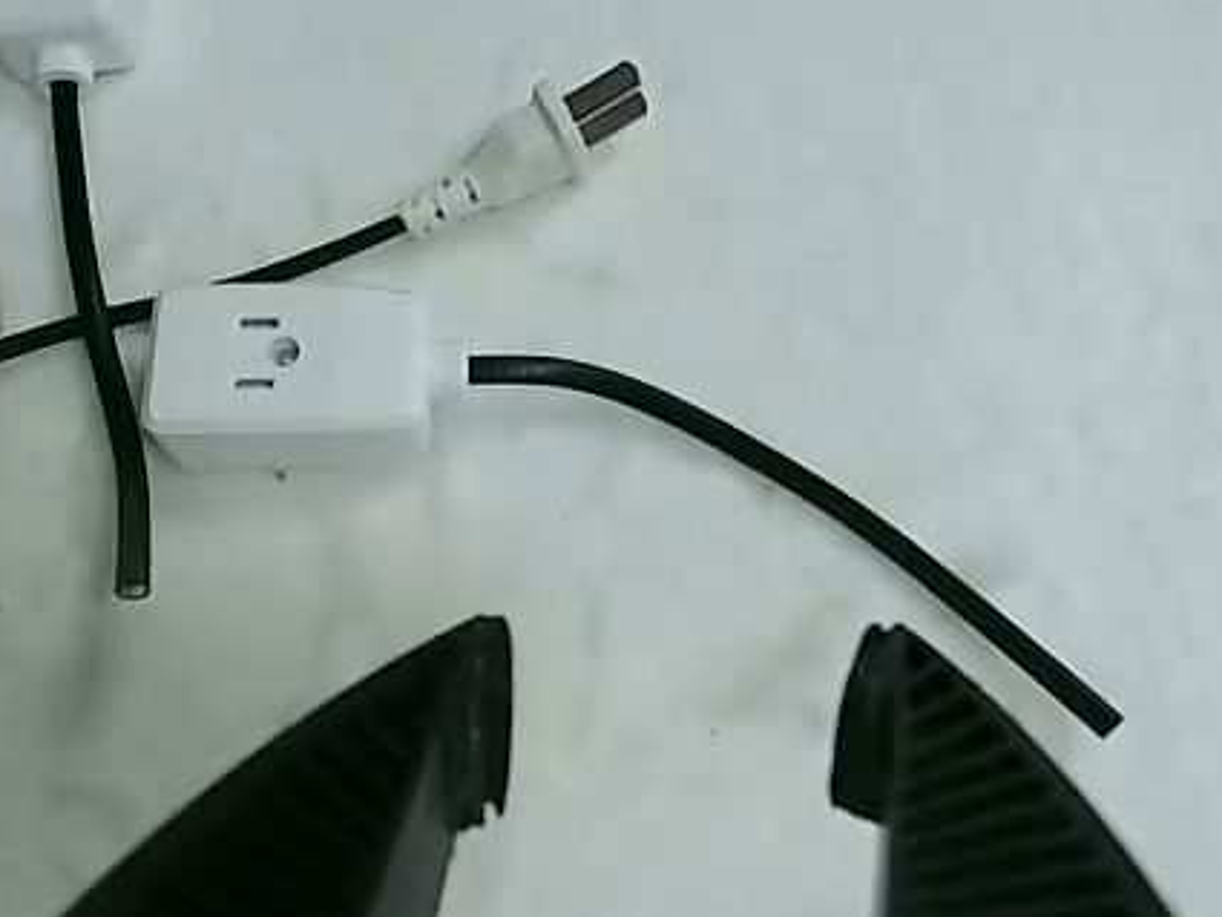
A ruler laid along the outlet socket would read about 4.8 centimeters.
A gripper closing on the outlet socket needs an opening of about 3.2 centimeters.
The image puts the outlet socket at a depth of 22.1 centimeters.
